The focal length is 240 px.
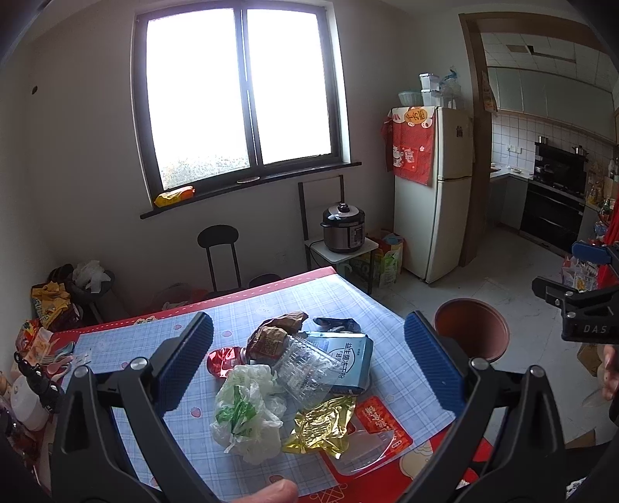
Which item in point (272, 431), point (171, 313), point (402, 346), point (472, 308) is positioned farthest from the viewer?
point (171, 313)

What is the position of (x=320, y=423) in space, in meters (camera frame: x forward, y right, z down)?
(0.329, 0.017, 0.301)

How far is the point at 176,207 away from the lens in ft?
4.116

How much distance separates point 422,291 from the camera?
174.3 centimetres

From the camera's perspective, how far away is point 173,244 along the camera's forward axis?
1.321 meters

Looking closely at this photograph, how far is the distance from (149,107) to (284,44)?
3.428ft

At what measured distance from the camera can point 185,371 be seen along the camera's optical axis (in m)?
0.080

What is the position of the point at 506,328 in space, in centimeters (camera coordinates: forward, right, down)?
(50.1, 59.1, 23.8)

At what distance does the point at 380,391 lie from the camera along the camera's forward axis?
41.9 cm

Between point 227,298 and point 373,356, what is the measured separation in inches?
19.88

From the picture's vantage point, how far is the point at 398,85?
5.332 feet

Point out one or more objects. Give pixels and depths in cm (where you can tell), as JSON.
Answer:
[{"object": "red printed sheet", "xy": [383, 421], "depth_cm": 31.9}, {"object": "fridge", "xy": [433, 193], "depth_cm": 149.2}, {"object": "gold foil wrapper", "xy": [320, 425], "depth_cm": 32.6}, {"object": "checked tablecloth", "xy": [162, 340]}, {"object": "clear plastic container", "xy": [306, 368]}, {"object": "pale blue packet", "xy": [352, 356], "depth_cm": 43.0}]

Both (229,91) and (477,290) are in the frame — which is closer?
(229,91)

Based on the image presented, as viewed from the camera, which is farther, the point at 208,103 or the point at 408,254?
the point at 408,254

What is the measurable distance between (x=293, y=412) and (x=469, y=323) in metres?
0.626

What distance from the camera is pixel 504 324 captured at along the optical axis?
1.693 feet

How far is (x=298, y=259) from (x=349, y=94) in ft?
4.404

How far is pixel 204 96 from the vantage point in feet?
3.920
